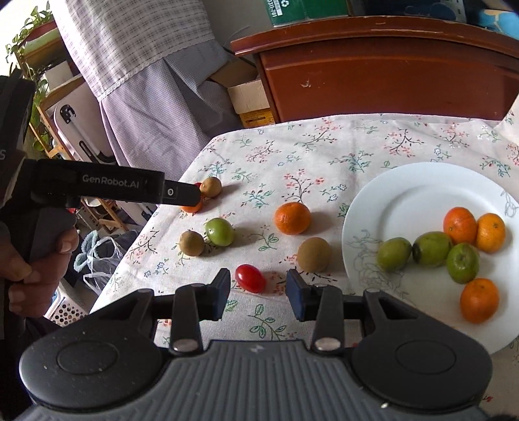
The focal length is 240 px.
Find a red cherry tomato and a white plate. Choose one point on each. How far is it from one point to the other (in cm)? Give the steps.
Red cherry tomato: at (249, 278), depth ≈ 19.3 cm
White plate: at (408, 200), depth ≈ 20.2 cm
Difference across the image ≈ 16.7 cm
Depth difference = 20.2 − 19.3 = 0.9 cm
Straight-line distance = √(difference across the image² + depth difference²) = √(16.7² + 0.9²) = 16.7 cm
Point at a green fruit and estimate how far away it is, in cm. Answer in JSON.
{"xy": [393, 253], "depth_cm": 15.2}
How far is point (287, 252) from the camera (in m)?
0.217
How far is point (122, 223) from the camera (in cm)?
83.0
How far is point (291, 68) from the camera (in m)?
0.311
